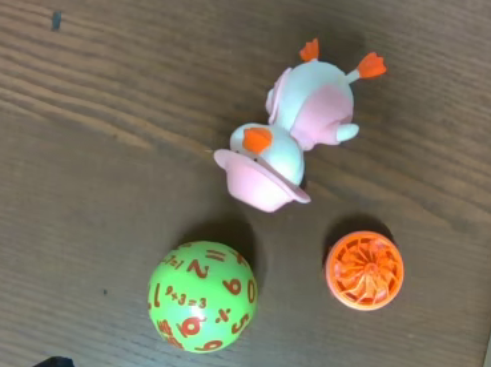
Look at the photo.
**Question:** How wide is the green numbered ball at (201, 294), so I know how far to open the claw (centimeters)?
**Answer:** 6.0 centimeters

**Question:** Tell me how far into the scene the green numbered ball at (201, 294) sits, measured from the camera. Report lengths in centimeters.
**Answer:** 23.1 centimeters

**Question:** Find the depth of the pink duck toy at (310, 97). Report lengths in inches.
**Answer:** 10.5 inches

